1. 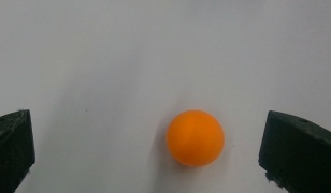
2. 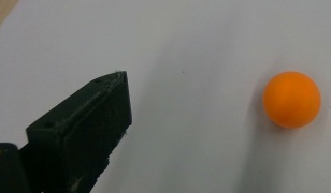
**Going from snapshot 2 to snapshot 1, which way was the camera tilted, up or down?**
up

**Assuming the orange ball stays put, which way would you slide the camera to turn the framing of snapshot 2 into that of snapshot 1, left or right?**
right

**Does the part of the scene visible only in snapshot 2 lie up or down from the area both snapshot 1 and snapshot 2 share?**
down

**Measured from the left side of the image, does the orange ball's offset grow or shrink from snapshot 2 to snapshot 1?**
shrink

